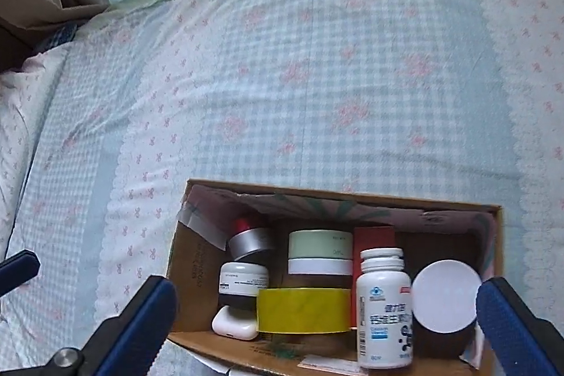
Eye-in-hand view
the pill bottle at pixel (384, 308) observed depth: 11.2 inches
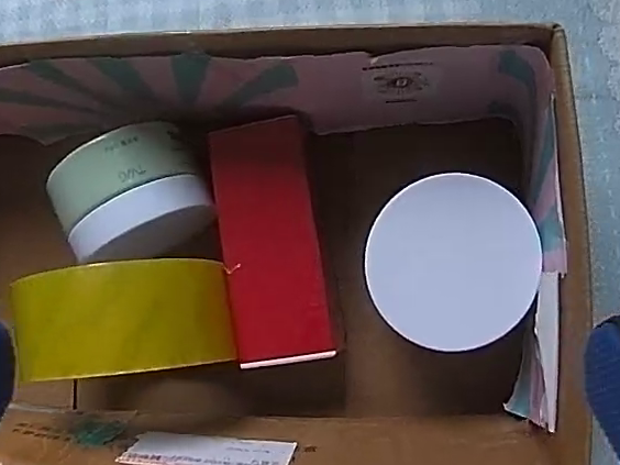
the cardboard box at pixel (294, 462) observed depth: 9.2 inches
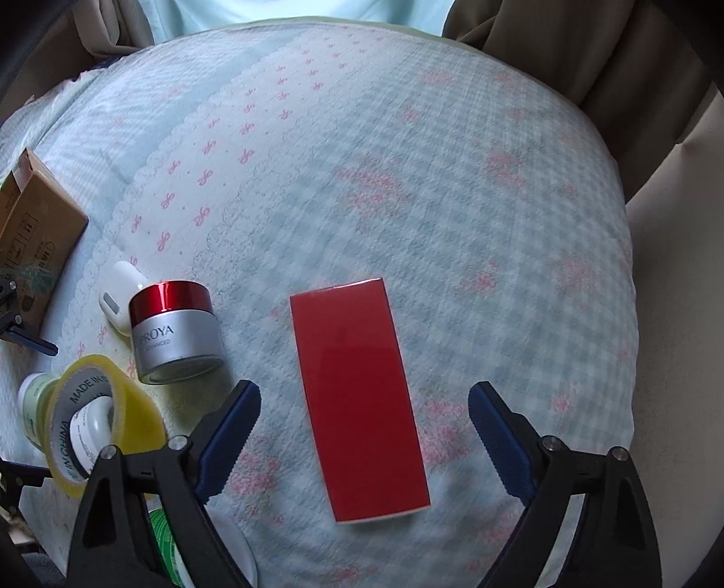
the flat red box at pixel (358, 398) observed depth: 4.1 inches
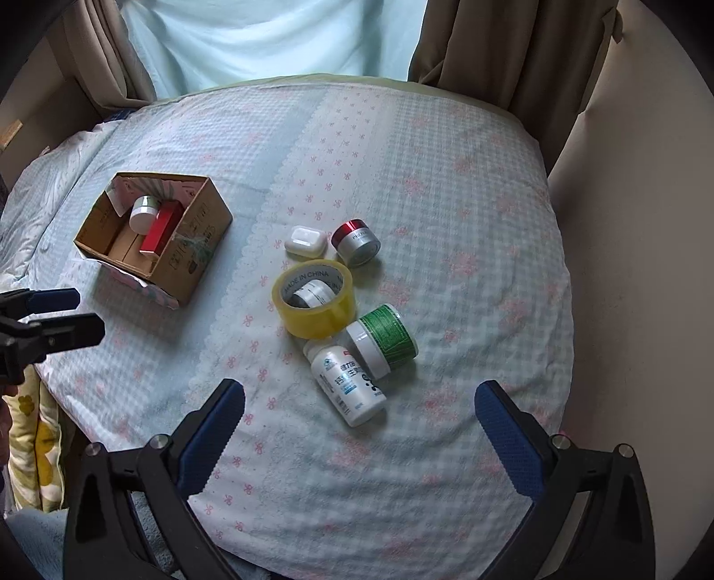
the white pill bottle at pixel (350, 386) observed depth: 10.6 inches
